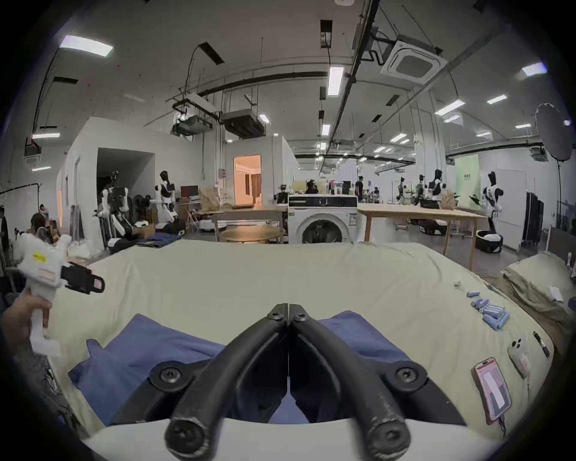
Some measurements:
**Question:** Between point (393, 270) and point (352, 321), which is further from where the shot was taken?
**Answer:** point (393, 270)

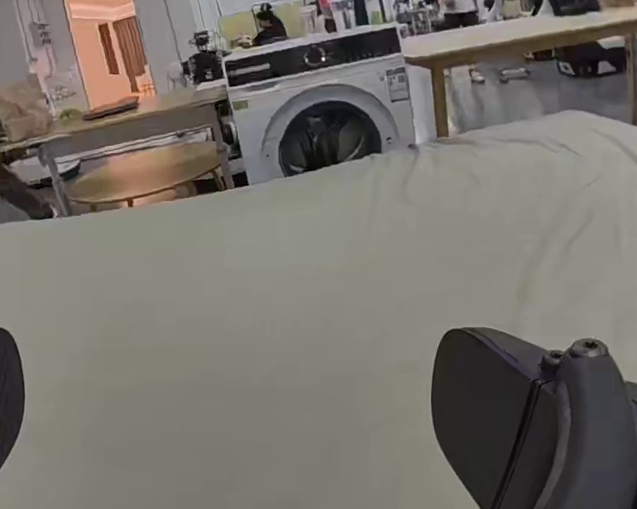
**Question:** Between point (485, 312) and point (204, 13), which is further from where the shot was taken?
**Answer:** point (204, 13)

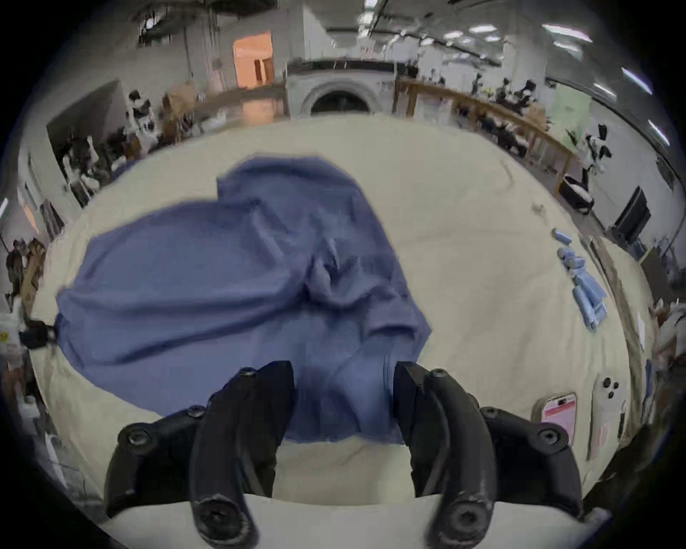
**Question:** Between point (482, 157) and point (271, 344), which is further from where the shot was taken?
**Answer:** point (482, 157)

